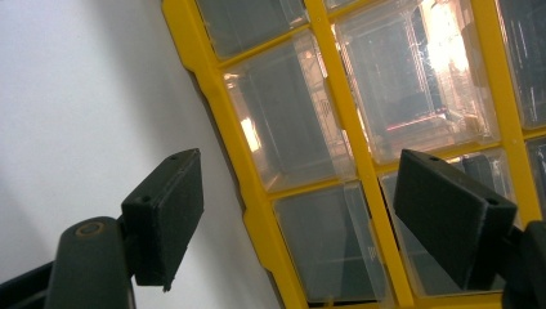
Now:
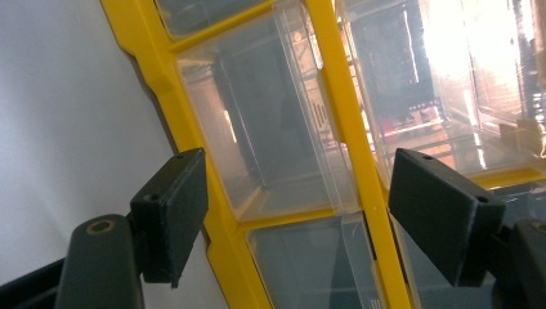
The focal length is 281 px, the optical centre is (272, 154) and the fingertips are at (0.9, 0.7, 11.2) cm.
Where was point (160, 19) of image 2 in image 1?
[211, 46]
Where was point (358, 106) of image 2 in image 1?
[354, 105]
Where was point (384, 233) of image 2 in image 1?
[376, 196]
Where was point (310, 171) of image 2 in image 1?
[321, 158]
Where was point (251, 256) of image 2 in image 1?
[276, 221]
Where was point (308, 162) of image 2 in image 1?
[319, 151]
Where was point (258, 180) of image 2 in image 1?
[278, 167]
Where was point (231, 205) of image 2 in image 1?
[261, 181]
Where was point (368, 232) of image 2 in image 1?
[364, 195]
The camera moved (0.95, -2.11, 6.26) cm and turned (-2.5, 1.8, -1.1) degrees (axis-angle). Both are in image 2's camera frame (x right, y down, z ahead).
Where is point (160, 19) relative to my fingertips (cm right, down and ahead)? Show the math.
Same point in image 1: (211, 46)
Lens distortion: small
Without the rotation = (211, 46) rotated by (2.5, -1.8, 1.1) degrees = (203, 30)
Disparity in x = 203 − 160 = 43 px
Pixels from centre = 203 − 272 = -69 px
Depth = (focal length × move right − pixels from centre × move ahead) / disparity = (281 × 0.95 − (-69) × 6.26) / 43 = (266.95 − (-431.94)) / 43 = 698.89 / 43 = 16.3 cm
Right of the camera = (x − centre x) × depth / focal length = (160 − 272) × 16.3 / 281 = -6.5 cm
Down from the camera = (y − centre y) × depth / focal length = (19 − 154) × 16.3 / 281 = -7.8 cm
From the fingertips = (right, down, depth) − fingertips = (-6.5, -7.8, 16.3) − (0.9, 0.7, 11.2) = (-7.4, -8.5, 5.1) cm
Between the fingers? no
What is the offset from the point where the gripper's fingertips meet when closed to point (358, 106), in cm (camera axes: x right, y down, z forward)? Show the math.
Same point in image 1: (354, 105)
Lens distortion: small, but the point shifts too little to triangulate reliably
Estimated depth ≈ 14.6 cm
Right of the camera = (x − centre x) × depth / focal length = (358 − 272) × 14.6 / 281 = 4.5 cm
Down from the camera = (y − centre y) × depth / focal length = (106 − 154) × 14.6 / 281 = -2.5 cm
From the fingertips = (right, down, depth) − fingertips = (4.5, -2.5, 14.6) − (0.9, 0.7, 11.2) = (3.6, -3.2, 3.4) cm
Between the fingers? no
